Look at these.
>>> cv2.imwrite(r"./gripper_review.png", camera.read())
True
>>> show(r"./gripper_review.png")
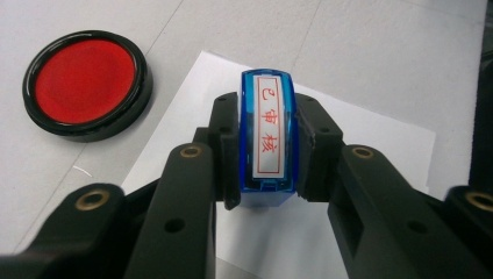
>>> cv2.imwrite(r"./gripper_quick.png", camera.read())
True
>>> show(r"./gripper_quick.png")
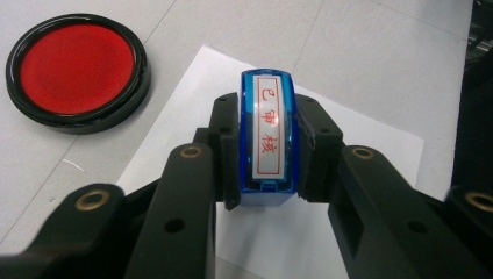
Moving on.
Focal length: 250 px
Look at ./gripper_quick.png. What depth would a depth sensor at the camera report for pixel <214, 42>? approx. 0.160 m
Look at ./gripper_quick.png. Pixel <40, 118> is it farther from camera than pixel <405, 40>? no
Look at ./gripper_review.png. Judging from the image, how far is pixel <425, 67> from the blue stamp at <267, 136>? approx. 0.128 m
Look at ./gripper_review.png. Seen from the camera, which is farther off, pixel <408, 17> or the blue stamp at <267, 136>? pixel <408, 17>
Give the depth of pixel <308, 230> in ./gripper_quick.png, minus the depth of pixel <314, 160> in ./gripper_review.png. 0.042 m
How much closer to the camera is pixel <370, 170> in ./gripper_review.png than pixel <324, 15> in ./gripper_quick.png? 0.106 m
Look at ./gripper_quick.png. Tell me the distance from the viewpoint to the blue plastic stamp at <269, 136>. approx. 0.096 m
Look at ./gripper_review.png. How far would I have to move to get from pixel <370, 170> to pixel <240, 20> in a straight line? approx. 0.141 m
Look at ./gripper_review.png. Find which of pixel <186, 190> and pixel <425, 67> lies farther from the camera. pixel <425, 67>
